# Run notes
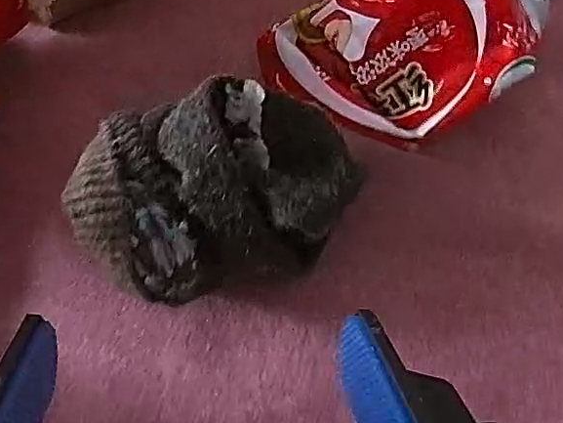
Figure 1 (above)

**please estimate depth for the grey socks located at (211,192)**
about 142 millimetres

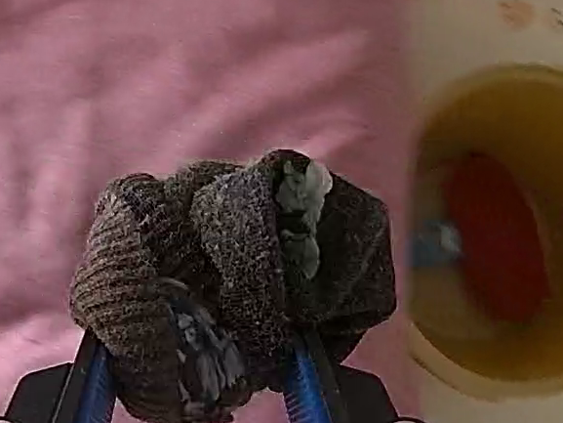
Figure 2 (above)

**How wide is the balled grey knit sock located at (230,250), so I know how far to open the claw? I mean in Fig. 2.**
about 63 millimetres

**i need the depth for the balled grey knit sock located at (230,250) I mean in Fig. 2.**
about 107 millimetres

